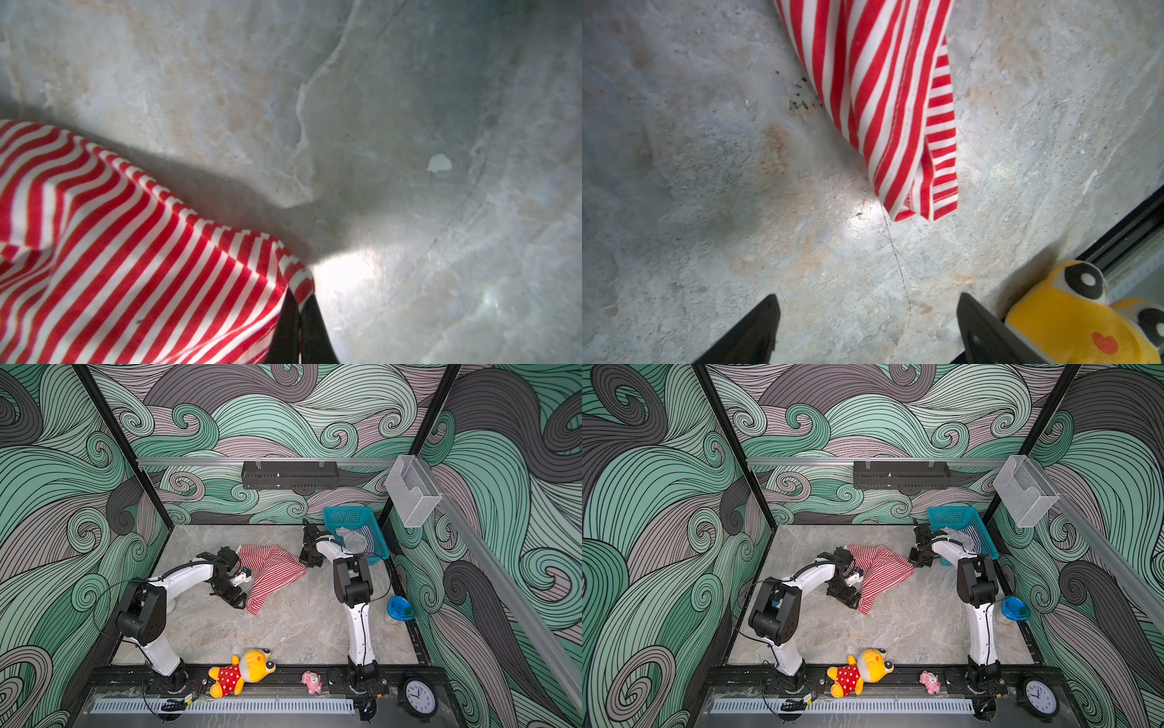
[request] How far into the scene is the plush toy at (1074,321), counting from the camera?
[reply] 17.0 cm.
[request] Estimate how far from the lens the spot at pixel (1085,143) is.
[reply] 16.9 cm.
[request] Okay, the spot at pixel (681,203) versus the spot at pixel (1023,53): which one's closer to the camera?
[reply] The spot at pixel (681,203).
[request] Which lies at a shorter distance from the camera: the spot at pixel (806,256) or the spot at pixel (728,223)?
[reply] The spot at pixel (728,223).
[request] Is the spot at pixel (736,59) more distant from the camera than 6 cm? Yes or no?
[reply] Yes.
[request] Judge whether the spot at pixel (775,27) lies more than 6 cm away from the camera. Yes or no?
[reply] Yes.
